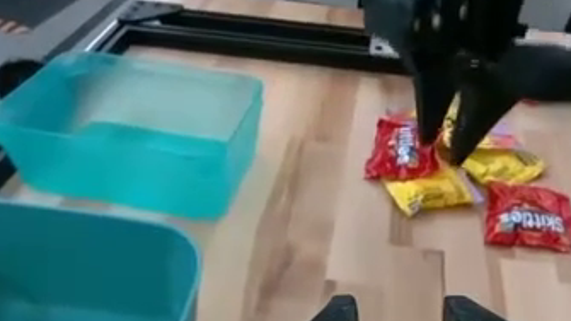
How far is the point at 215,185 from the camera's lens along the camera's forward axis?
42.2 cm

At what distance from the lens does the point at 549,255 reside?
16.14 inches

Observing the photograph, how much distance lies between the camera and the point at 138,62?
0.53 meters

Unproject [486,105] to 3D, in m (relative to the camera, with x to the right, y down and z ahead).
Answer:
(0.137, -0.038, 0.367)

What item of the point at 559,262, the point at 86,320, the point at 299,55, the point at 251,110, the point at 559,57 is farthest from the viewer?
the point at 299,55

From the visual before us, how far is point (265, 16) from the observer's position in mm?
723

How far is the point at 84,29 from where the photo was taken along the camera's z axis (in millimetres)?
2762

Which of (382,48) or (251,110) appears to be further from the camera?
(382,48)

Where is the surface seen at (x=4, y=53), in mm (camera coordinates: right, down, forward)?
(-1177, -440, 2545)

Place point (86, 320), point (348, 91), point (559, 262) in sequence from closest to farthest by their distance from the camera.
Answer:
point (86, 320) < point (559, 262) < point (348, 91)

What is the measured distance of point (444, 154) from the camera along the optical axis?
49.3cm

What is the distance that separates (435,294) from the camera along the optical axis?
0.38m

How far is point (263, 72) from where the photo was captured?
25.21 inches

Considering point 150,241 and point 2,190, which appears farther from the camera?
point 2,190

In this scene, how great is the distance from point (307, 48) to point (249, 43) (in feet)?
0.22

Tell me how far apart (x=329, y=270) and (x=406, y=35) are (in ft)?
0.57

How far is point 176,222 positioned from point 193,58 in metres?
0.27

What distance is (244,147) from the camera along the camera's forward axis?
46.5 centimetres

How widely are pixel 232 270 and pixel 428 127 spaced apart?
7.11 inches

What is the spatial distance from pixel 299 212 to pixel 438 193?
0.385 ft

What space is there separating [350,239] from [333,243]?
0.01 metres

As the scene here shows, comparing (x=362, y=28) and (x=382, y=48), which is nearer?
(x=382, y=48)

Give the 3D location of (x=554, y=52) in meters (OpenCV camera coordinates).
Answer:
(0.154, -0.062, 0.308)
